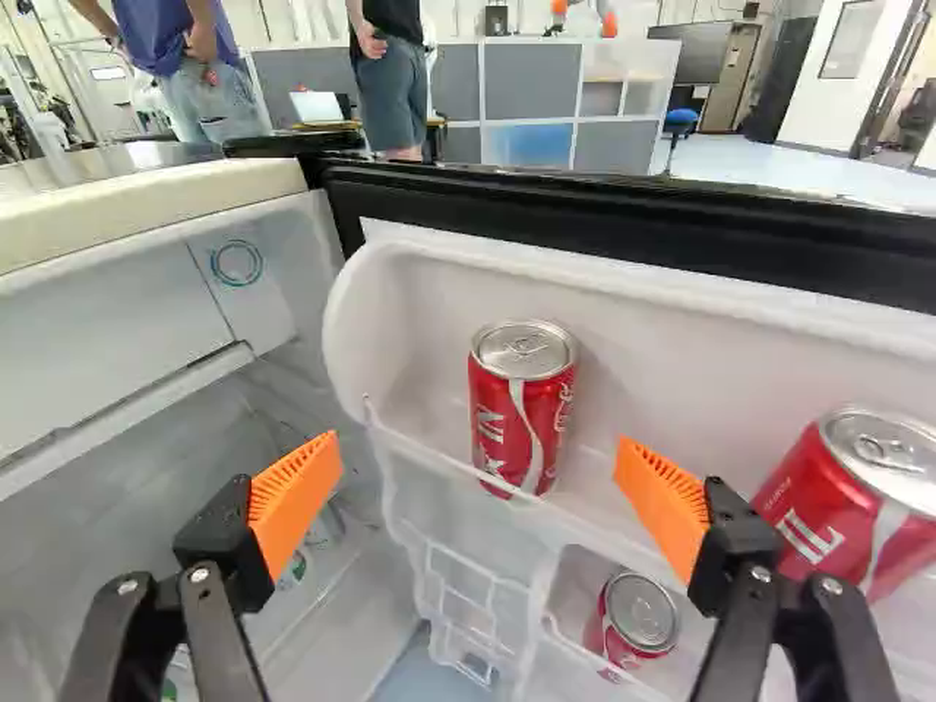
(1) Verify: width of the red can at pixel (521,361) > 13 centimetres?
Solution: No
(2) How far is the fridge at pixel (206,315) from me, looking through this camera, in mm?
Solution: The camera is 291 millimetres from the fridge at pixel (206,315).
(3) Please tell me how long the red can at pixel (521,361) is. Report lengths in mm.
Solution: Around 97 millimetres, longest side.
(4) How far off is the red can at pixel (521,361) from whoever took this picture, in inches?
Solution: Close to 6.9 inches.
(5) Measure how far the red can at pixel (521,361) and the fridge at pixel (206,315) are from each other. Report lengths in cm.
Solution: Estimated: 27.7 centimetres.
